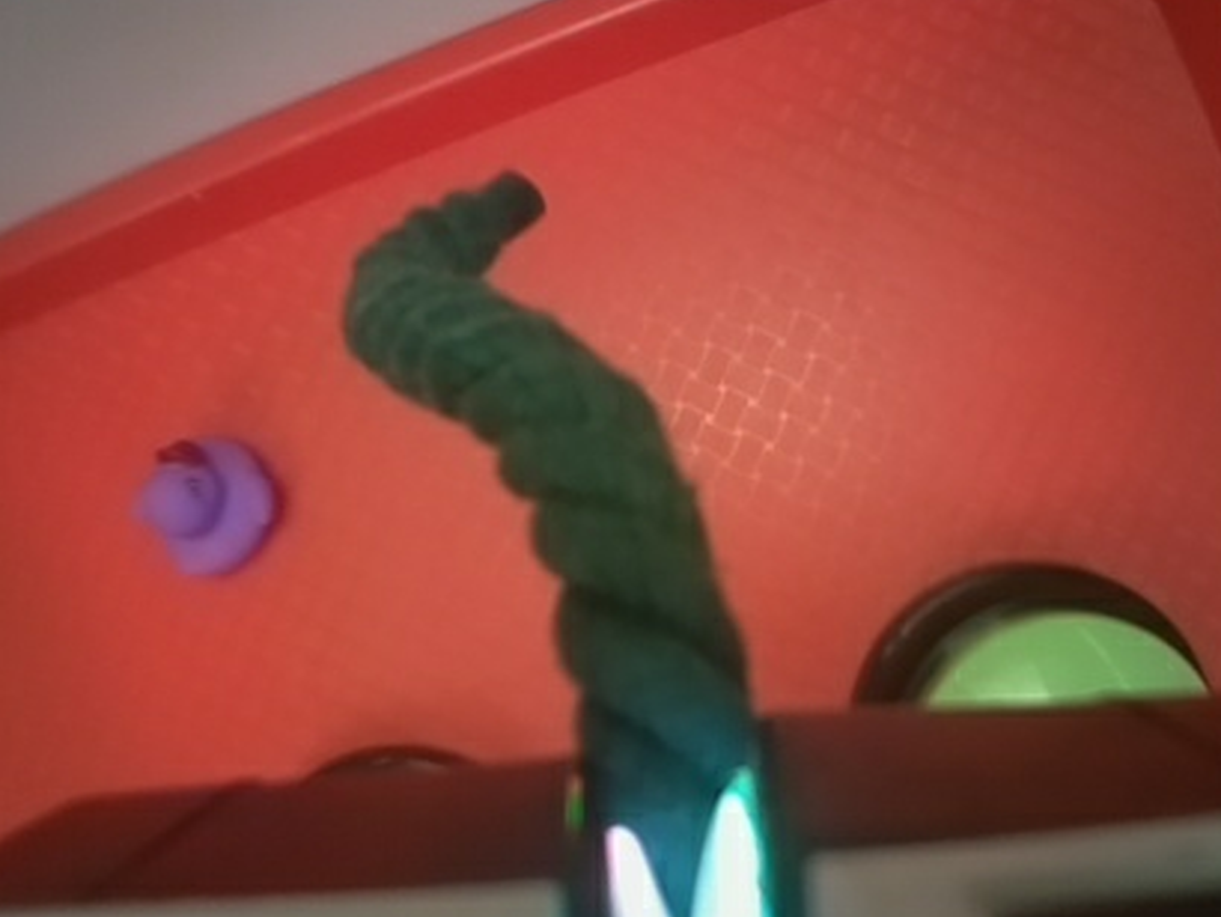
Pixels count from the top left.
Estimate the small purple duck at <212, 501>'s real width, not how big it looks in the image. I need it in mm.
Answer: 28 mm
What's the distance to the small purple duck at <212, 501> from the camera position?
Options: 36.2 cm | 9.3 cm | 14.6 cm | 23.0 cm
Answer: 23.0 cm
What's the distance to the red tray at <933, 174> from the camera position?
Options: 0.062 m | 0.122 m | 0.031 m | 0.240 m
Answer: 0.240 m
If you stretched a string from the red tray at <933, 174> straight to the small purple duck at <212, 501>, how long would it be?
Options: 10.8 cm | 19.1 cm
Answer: 19.1 cm
